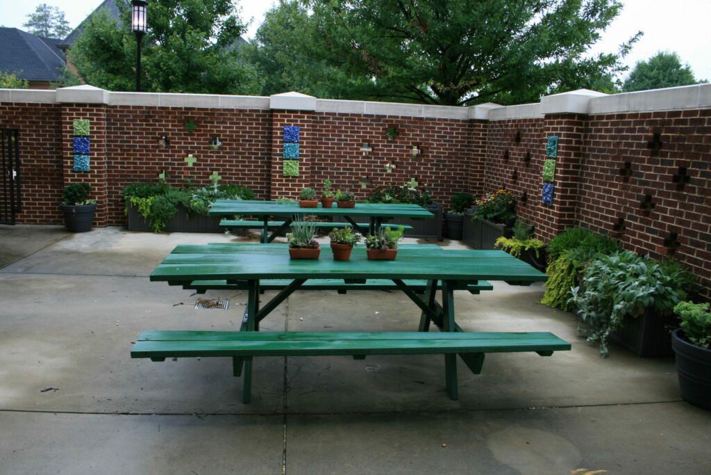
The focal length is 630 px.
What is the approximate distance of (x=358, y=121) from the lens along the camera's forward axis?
35.8ft

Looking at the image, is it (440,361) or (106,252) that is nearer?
(440,361)

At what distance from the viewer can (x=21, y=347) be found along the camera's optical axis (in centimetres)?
493

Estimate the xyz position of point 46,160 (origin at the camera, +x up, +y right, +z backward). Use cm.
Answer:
(129, -516, -1047)

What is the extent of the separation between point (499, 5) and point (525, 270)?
9113 millimetres

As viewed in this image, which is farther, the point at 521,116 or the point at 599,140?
the point at 521,116

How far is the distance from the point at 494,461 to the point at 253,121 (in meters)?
8.38

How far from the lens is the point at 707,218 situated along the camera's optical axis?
522cm

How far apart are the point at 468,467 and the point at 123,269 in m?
5.57

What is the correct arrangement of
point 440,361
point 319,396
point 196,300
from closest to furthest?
point 319,396
point 440,361
point 196,300

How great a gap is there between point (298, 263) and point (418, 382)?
4.05ft

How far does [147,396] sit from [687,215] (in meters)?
4.67

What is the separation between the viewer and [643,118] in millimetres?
6270

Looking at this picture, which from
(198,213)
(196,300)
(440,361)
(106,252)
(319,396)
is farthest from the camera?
(198,213)

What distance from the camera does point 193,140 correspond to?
35.1 feet

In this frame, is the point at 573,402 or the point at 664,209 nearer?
the point at 573,402

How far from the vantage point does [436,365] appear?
4.93 metres

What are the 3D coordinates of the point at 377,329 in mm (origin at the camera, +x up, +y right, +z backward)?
(-840, 201, -5754)

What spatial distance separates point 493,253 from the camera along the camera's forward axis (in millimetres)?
5305

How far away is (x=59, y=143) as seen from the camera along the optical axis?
10.4 metres

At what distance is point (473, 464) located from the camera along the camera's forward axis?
3459mm

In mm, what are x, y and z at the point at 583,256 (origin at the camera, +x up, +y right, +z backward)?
(-199, 2336, -6426)

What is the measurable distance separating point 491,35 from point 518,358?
8862 mm
